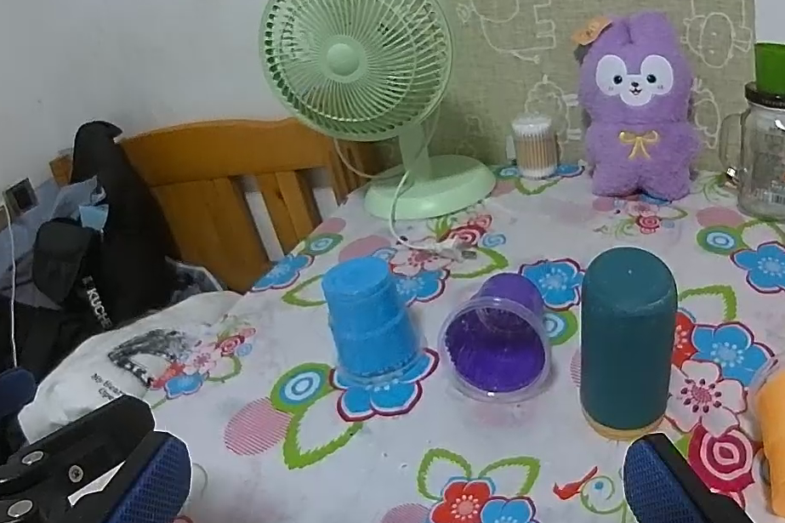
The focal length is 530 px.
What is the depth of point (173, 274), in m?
1.082
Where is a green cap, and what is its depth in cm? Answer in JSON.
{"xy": [776, 60], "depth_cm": 38.6}
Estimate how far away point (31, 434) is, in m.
0.608
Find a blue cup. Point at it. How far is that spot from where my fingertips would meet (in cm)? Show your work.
Where the fingertips would meet: at (410, 431), depth ≈ 12.9 cm
Blue cup: at (369, 317), depth ≈ 38.2 cm
Ahead = object depth - fingertip depth = 38.2 - 12.9 = 25.3 cm
Right of the fingertips ≈ -2.8 cm
Down from the fingertips ≈ -1.4 cm
Total distance = sqrt(ahead^2 + right^2 + down^2) = sqrt(25.3^2 + (-2.8)^2 + (-1.4)^2) = 25.5 cm
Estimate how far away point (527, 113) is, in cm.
67.4
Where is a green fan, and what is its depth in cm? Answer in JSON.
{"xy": [355, 41], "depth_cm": 48.9}
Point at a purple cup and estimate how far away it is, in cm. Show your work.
Position in the image: (497, 349)
Opposite edges: (486, 281), (502, 401)
Size in pixels = sqrt((502 - 486)^2 + (401 - 281)^2) = 121 px
Real size ≈ 8.6 cm
Distance = focal length * real size / size in pixels = 530 * 8.6 / 121 = 37.7 cm
